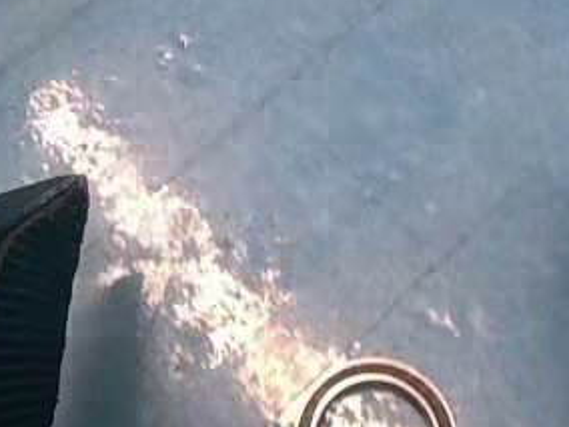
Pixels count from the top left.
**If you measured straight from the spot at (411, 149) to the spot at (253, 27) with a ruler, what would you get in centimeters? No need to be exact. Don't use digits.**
three centimetres

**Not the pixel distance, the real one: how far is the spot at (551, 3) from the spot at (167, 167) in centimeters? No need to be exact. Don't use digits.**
seven centimetres

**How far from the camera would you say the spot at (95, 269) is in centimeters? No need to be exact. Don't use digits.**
twelve centimetres

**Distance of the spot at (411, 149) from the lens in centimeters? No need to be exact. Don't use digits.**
twelve centimetres

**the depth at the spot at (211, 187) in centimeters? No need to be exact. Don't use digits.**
twelve centimetres

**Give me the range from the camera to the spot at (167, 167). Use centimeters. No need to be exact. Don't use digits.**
twelve centimetres

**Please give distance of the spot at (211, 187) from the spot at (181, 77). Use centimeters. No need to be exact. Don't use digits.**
two centimetres

